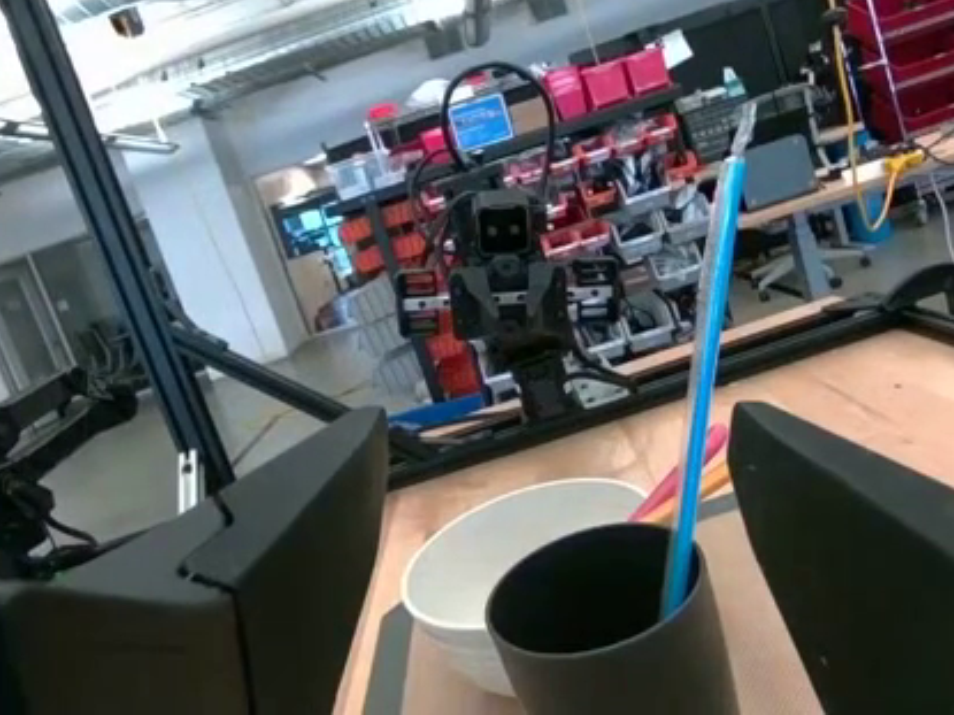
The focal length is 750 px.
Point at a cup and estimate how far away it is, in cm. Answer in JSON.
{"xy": [601, 658], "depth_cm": 21.8}
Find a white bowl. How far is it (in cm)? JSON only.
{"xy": [529, 518], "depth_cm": 47.8}
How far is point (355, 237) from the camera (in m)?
2.914
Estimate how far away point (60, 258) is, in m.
5.069
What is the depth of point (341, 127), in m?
5.249
